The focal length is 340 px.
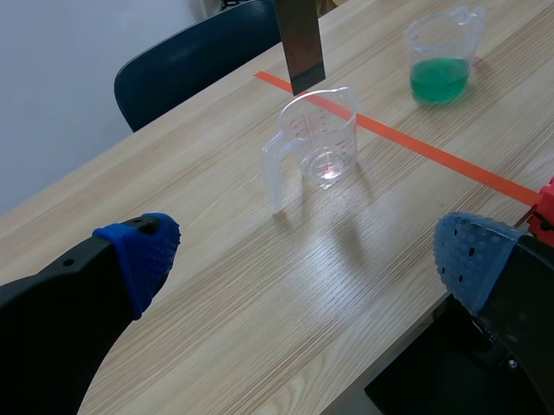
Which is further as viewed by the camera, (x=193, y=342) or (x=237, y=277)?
(x=237, y=277)

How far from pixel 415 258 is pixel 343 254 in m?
0.072

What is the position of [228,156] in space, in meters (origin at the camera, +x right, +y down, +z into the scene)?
(-0.080, -0.091, 0.527)

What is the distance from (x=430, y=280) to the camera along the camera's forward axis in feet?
1.042

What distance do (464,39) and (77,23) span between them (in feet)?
3.552

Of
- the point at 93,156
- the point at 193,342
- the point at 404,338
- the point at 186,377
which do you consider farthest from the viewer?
the point at 93,156

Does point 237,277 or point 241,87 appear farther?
point 241,87

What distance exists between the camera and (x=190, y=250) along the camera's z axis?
425 mm

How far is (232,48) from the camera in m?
0.766

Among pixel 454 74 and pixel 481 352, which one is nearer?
pixel 481 352

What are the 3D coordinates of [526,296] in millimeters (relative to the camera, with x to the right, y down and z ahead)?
(57, 19, 77)

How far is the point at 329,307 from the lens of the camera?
1.078ft

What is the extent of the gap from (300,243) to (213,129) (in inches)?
11.98

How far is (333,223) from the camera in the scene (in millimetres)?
391

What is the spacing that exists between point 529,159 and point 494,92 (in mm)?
133

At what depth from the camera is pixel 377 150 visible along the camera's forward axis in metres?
0.447

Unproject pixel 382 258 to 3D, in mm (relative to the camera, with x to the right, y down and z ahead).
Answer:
(104, 45, 346)

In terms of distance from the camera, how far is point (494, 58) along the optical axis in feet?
1.647

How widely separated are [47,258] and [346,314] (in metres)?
0.436

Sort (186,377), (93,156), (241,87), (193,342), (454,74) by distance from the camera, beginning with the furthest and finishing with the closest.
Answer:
(93,156), (241,87), (454,74), (193,342), (186,377)

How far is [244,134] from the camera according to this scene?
0.553 m

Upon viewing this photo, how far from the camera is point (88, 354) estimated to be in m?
0.080

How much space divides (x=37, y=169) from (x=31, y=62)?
0.282 m
